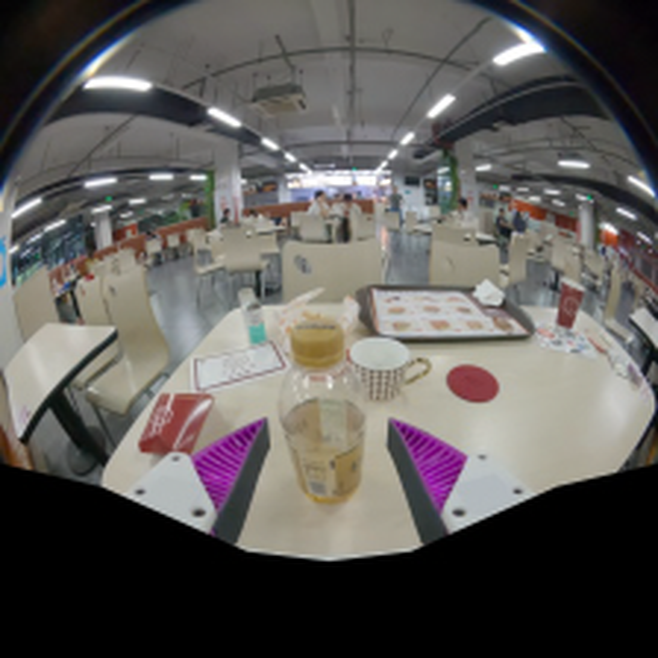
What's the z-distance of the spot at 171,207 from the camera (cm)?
It's roughly 590 cm from the lens.
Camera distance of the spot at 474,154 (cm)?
Estimated at 498 cm.
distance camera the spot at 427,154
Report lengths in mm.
Somewhere near 5749 mm.
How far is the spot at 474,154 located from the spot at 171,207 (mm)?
Looks like 8863 mm.
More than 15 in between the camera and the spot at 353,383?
no
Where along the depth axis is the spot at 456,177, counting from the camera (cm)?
The depth is 530 cm.
